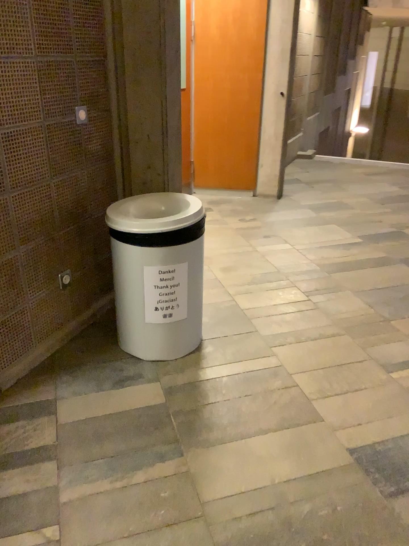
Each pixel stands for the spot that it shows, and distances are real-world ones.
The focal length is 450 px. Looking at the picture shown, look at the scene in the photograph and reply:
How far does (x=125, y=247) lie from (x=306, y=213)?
2699 millimetres

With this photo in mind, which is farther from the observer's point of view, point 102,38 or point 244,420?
point 102,38

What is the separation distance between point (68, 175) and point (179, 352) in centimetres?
100

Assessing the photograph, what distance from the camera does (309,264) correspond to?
3250mm

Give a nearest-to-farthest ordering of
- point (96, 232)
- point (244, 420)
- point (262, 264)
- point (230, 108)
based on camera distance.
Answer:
point (244, 420) → point (96, 232) → point (262, 264) → point (230, 108)

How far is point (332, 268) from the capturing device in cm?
318

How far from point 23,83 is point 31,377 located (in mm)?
1268

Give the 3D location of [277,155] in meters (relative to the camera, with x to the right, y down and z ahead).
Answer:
(0.73, -1.11, 4.53)

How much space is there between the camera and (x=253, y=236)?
374 cm

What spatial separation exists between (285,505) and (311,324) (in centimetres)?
117

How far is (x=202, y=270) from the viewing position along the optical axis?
3.10m

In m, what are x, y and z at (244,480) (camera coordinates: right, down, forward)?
(0.15, 0.75, 1.60)

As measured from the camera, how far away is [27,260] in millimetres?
2008

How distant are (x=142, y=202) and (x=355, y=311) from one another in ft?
4.55

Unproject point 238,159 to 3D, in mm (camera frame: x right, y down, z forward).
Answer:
(362, -1107, 4695)

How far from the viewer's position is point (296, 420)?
1.87m

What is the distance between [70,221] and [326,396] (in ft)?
4.76

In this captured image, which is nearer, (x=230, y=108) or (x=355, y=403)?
(x=355, y=403)

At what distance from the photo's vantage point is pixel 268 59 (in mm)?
4215

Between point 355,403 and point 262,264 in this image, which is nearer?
point 355,403

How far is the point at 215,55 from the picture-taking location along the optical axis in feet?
14.2

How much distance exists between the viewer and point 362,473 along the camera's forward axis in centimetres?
163

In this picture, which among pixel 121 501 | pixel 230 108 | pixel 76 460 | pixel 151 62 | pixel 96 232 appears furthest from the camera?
pixel 230 108
